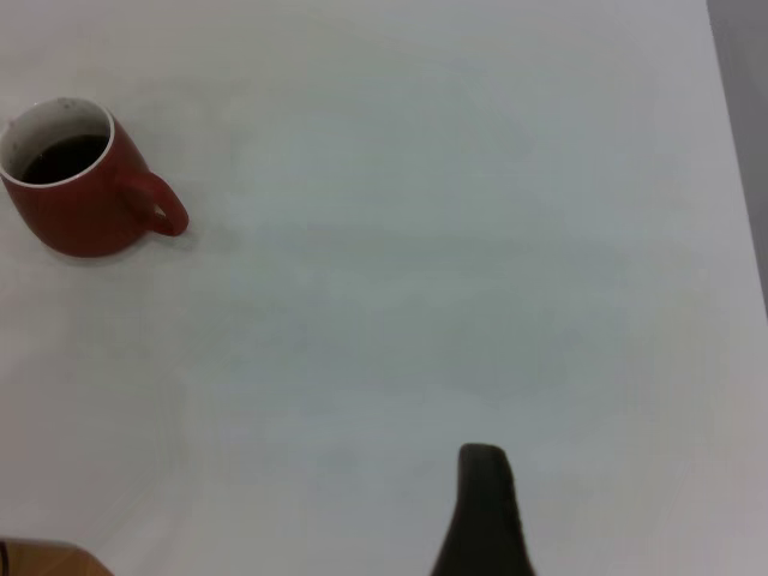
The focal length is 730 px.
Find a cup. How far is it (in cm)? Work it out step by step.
Position in the image: (78, 193)
Edge pixels: (30, 230), (134, 147)
Size in the image = √((134 - 30)² + (230 - 147)²) = 133 px
Physical size ≈ 9.8 cm
Depth = focal length · physical size / size in the image = 730 · 9.8 / 133 = 53.8 cm
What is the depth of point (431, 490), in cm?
47.2
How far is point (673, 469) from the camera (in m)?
0.481
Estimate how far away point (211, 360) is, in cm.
51.4
